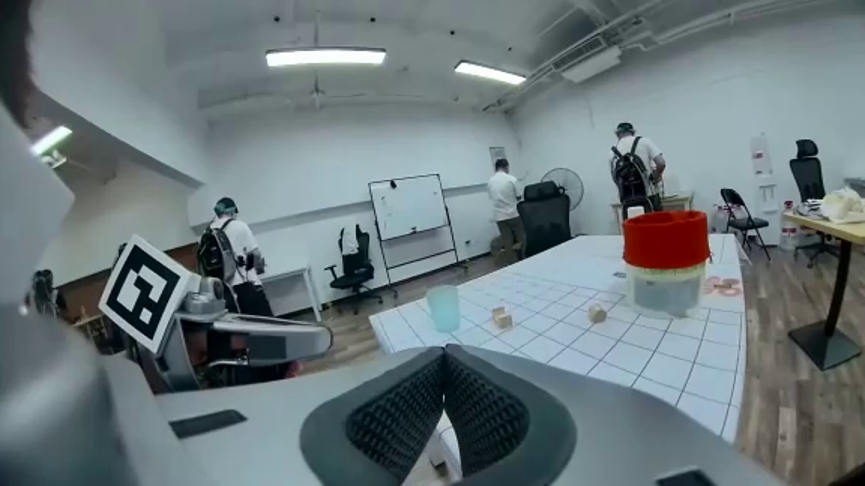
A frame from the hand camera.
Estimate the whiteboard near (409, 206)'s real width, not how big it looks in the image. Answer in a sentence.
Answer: The estimated width of the whiteboard near (409, 206) is 1.15m.
